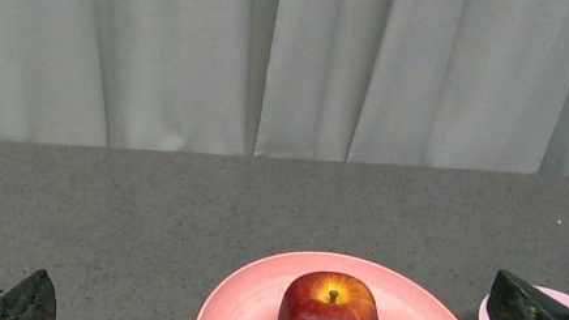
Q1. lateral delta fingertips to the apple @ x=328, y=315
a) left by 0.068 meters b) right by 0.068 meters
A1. b) right by 0.068 meters

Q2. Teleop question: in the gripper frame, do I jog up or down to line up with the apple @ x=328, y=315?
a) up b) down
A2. b) down

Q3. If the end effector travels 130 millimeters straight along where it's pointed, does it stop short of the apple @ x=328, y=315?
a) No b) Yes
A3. b) Yes

